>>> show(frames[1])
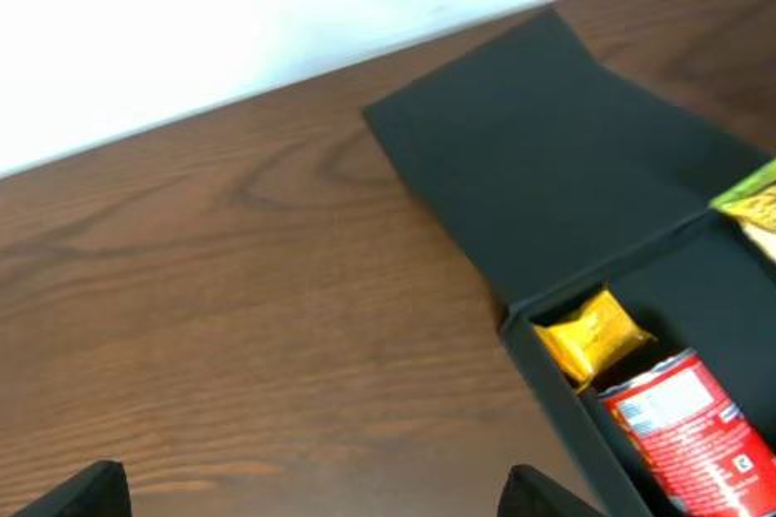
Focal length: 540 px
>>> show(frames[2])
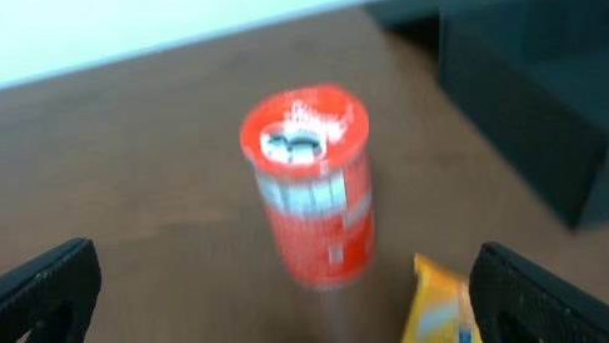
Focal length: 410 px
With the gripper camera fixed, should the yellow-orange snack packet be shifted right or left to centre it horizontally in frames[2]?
Left.
